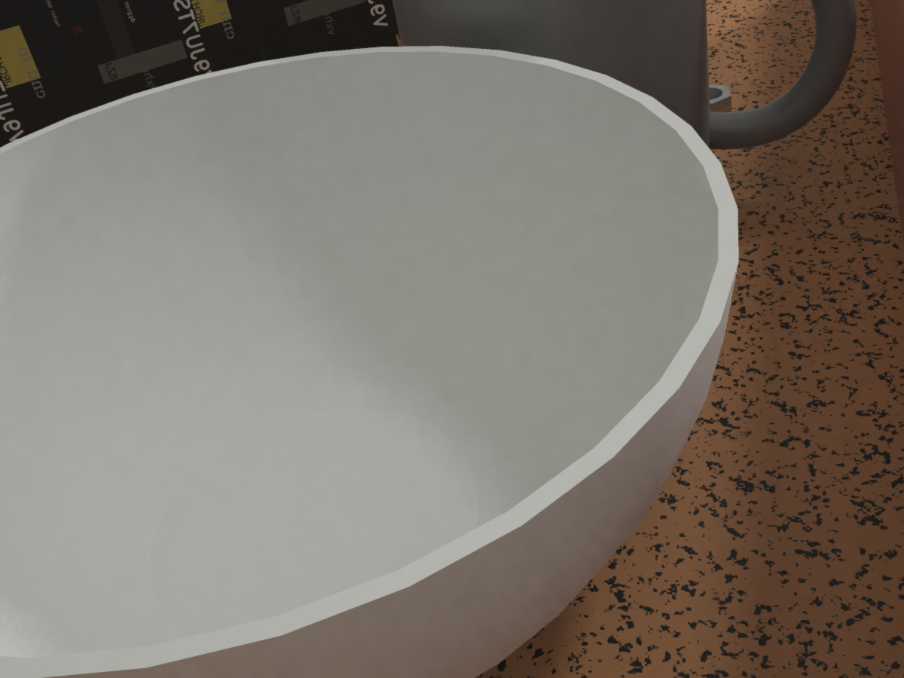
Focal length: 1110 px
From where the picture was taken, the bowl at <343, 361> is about 10.6 inches away.
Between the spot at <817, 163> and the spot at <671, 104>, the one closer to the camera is the spot at <671, 104>.
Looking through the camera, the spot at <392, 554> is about 8.7 inches away.
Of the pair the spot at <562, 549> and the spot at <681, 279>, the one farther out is the spot at <681, 279>.
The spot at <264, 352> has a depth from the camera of 10.6 inches.
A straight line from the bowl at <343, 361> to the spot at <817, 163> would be 6.0 inches long.
